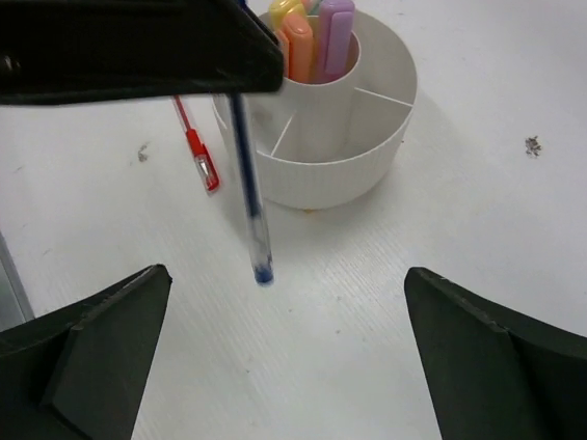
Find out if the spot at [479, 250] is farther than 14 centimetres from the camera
Yes.
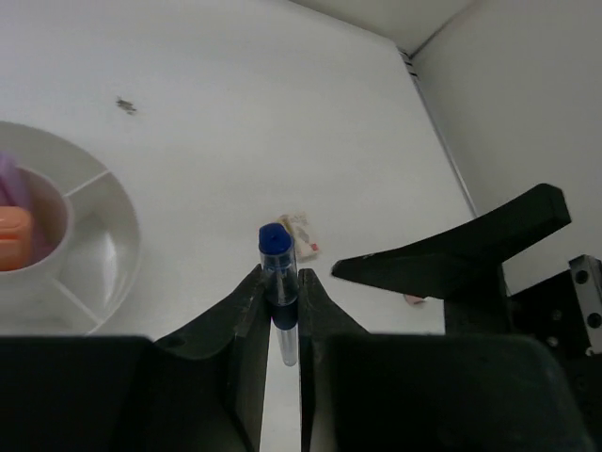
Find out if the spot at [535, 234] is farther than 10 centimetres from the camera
Yes.
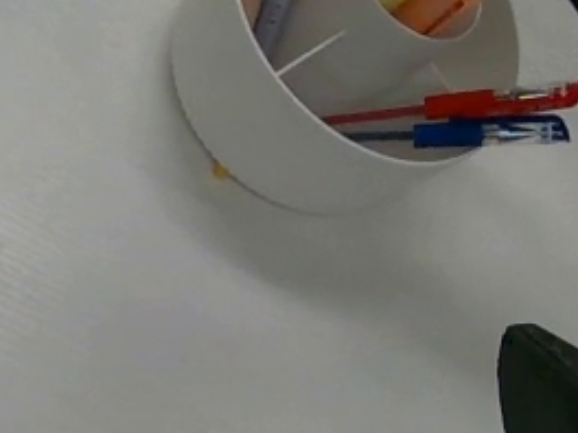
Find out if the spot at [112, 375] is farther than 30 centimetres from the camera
Yes.
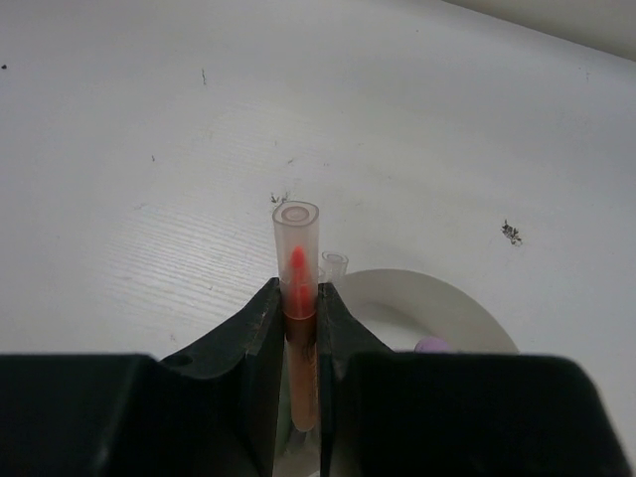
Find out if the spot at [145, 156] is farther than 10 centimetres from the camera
Yes.
